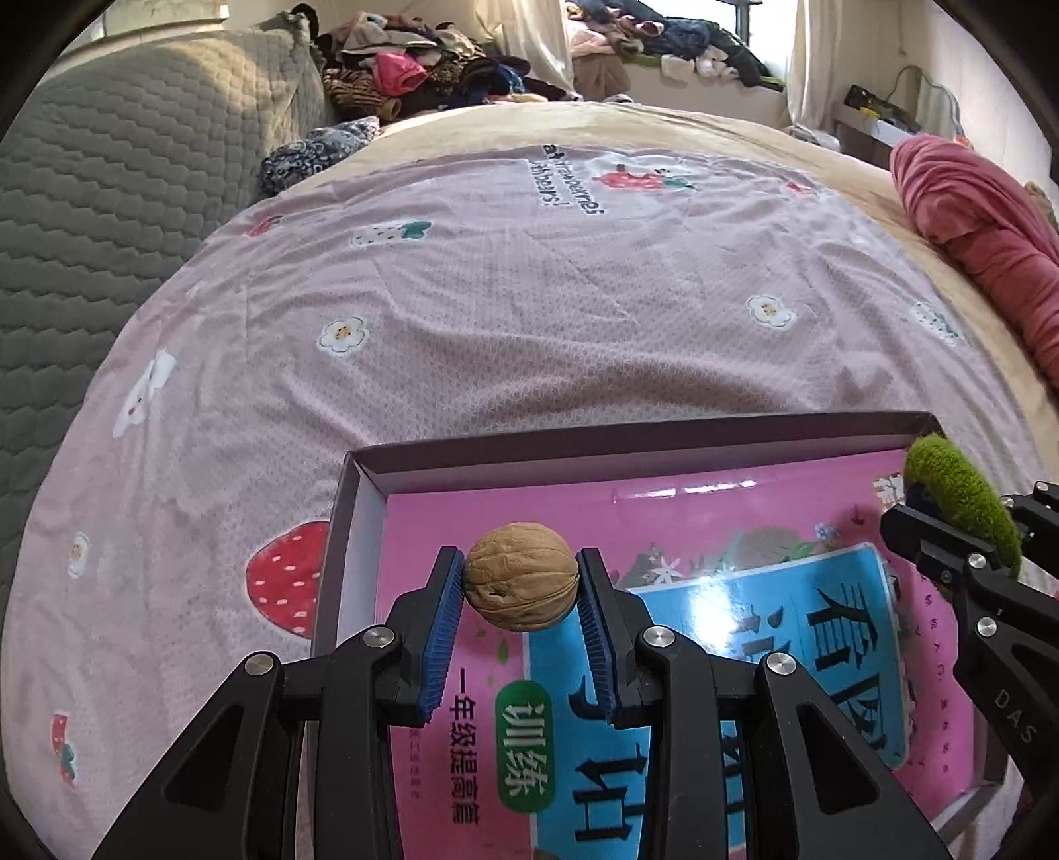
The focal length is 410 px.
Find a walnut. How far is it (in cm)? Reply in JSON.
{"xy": [520, 571], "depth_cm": 10.4}
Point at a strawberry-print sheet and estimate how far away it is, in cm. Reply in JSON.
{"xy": [553, 285], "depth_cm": 24.1}
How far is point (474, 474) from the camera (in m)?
0.17
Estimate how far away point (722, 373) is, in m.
0.19
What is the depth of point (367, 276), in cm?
26.7
